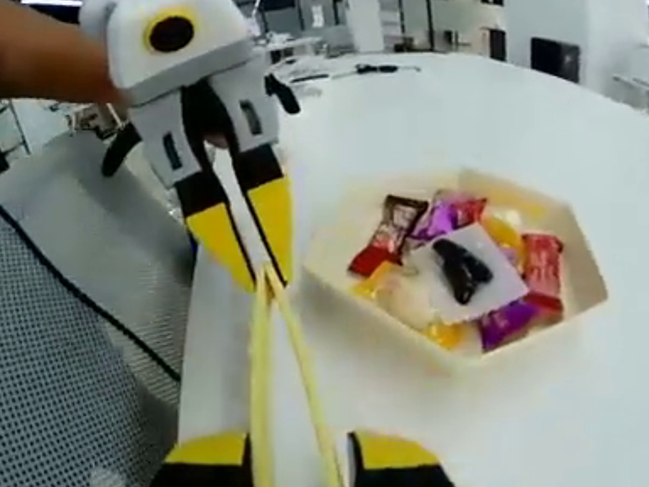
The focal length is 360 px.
What's the distance to the cream tray @ (x=589, y=266) from the camera position?
I'd estimate 19.4 centimeters.
How far away does pixel (x=496, y=98) sit from the point where this was shot?
It's 68.5 centimeters away.
Report the depth value at the white packet @ (x=457, y=266).
Looks like 20.2 centimeters.
Does the camera see pixel (x=212, y=465) from a shorter distance than pixel (x=294, y=43)? (Y/N)
Y.
